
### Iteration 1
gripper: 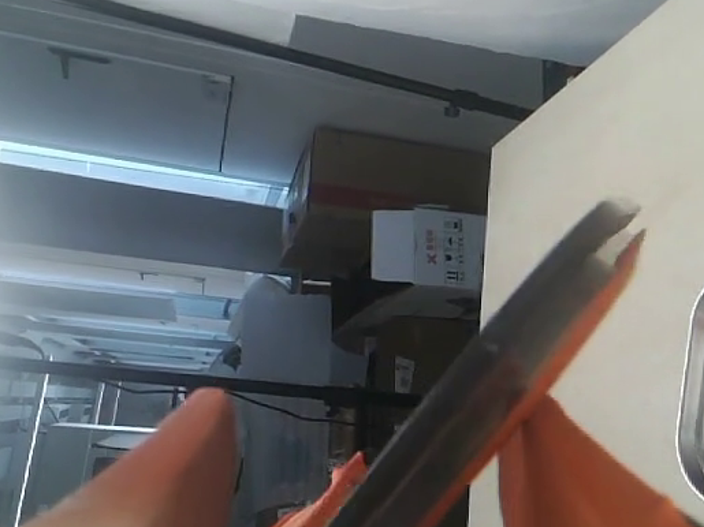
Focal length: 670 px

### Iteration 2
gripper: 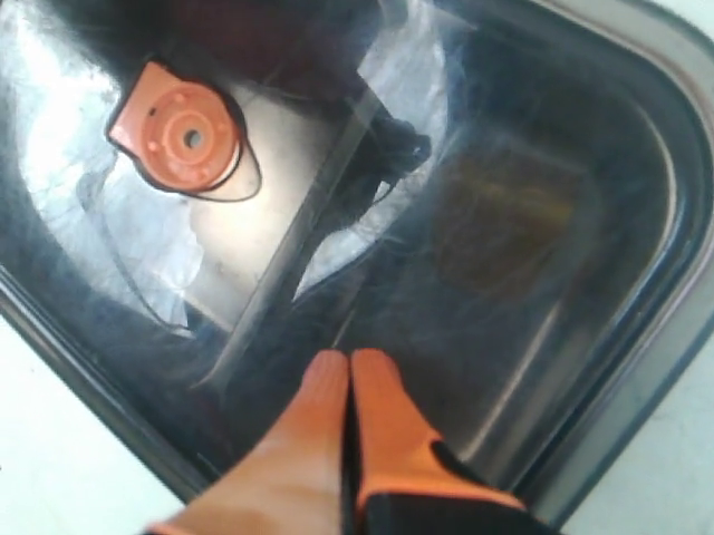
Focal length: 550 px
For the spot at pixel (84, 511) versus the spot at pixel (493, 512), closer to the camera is the spot at pixel (493, 512).
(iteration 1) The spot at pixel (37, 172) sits 2.5 metres from the camera.
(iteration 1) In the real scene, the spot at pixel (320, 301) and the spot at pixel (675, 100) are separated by 1.8 metres, point to point.
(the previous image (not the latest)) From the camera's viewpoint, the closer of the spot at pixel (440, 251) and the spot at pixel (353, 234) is the spot at pixel (440, 251).
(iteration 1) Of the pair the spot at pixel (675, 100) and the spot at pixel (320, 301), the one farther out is the spot at pixel (320, 301).
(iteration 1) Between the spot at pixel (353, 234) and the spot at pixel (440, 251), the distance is 0.4 metres.
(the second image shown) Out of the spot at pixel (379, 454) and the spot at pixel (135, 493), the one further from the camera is the spot at pixel (135, 493).
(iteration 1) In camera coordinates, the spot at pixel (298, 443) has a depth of 2.1 metres.
